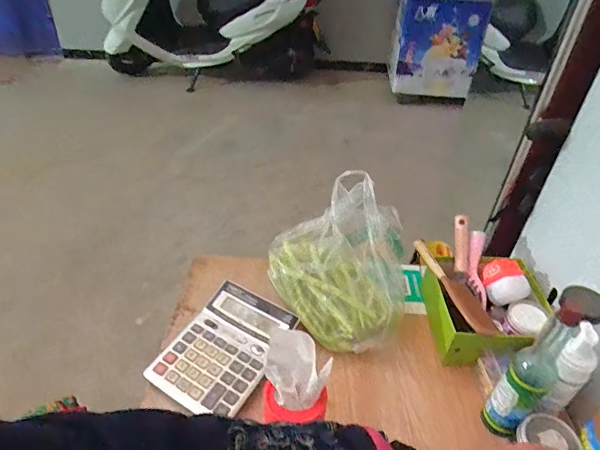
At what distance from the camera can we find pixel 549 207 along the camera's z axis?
0.684 metres

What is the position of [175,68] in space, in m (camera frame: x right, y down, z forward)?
(-0.771, -0.969, 2.592)

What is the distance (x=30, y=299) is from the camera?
139.3cm

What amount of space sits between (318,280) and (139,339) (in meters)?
1.107

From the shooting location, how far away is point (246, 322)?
66.1cm

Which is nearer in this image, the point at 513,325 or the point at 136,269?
the point at 513,325

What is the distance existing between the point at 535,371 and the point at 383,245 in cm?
28.4

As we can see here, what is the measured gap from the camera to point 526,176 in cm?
69.4

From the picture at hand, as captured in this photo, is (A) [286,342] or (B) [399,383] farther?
(B) [399,383]

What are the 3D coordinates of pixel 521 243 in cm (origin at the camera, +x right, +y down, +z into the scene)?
(39.2, 3.2, 74.0)

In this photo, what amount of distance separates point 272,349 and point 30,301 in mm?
1301

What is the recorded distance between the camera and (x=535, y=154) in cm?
66.8

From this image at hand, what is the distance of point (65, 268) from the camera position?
4.562 feet

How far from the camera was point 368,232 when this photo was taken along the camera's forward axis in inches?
27.78

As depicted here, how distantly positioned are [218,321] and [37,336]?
1123 millimetres

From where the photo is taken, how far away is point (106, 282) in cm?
146.1

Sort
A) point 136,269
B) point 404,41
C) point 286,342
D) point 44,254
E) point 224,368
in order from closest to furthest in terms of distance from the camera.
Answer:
1. point 286,342
2. point 224,368
3. point 44,254
4. point 136,269
5. point 404,41

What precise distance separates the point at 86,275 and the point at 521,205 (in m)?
1.331

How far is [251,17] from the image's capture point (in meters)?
2.634

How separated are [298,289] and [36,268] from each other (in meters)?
1.094

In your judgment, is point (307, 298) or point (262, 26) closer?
point (307, 298)

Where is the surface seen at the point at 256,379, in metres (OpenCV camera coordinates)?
(-0.061, 0.218, 0.589)

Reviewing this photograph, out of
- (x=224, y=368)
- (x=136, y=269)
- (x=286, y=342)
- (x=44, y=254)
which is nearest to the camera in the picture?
(x=286, y=342)
